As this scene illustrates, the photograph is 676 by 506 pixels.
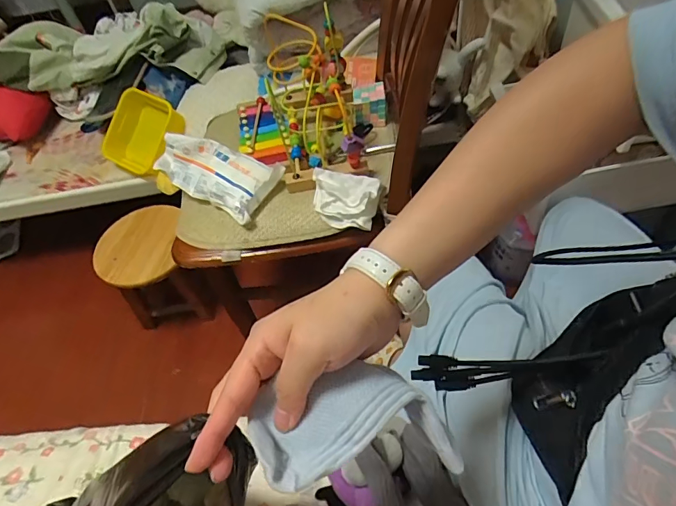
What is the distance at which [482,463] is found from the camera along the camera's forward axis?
1.507 ft

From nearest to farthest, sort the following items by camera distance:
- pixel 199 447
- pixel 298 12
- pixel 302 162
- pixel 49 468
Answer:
pixel 199 447, pixel 49 468, pixel 302 162, pixel 298 12

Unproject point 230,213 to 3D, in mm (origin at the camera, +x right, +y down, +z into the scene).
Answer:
(-183, -67, 750)

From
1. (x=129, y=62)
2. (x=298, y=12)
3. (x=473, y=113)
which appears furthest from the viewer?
(x=129, y=62)

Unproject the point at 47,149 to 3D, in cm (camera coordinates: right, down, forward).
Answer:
(-84.7, -30.1, 128.7)

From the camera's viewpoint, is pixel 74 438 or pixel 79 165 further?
pixel 79 165

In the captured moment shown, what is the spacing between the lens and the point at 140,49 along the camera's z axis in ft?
3.866

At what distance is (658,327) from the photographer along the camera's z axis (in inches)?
12.25

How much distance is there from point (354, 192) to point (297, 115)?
231 millimetres

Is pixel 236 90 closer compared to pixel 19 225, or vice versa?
pixel 236 90

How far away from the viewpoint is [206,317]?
117.2cm

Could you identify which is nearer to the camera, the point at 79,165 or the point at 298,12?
the point at 298,12

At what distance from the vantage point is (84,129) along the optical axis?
4.384 ft

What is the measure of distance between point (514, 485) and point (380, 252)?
30.1 centimetres

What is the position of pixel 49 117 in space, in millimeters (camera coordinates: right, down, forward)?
(-856, -404, 1310)

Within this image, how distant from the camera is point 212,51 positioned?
121.2 cm

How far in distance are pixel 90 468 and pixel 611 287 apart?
2.431 feet

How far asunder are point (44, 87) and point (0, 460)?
1066 mm

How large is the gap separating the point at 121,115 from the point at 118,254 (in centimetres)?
37.2

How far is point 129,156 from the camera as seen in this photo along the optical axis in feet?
3.829

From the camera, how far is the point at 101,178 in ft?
3.912

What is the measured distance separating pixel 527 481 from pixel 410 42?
0.642 metres

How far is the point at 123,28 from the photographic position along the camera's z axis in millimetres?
1298
